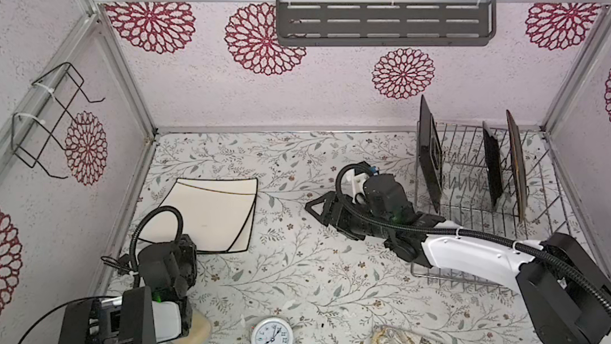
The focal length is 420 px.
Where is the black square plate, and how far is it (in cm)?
(429, 154), 92.2 cm
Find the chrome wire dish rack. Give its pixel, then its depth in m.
(467, 202), 1.077 m
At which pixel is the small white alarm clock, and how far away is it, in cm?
(272, 341), 82.2 cm
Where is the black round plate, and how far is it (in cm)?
(492, 146), 95.3 cm
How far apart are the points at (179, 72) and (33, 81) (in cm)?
37.4
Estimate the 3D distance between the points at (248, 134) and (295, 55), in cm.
27.9
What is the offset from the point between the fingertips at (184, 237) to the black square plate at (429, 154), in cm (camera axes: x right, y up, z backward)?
54.2, 18.5, 1.6
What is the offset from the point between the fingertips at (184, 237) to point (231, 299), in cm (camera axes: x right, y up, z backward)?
11.0, -13.0, 2.3
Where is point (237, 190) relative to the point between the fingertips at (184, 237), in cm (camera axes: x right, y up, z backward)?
8.6, 9.8, -13.8
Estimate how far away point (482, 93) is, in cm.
120.2
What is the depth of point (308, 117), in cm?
126.2
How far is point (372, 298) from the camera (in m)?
0.918
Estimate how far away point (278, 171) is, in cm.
113.8
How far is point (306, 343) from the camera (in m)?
0.859
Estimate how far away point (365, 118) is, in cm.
125.7
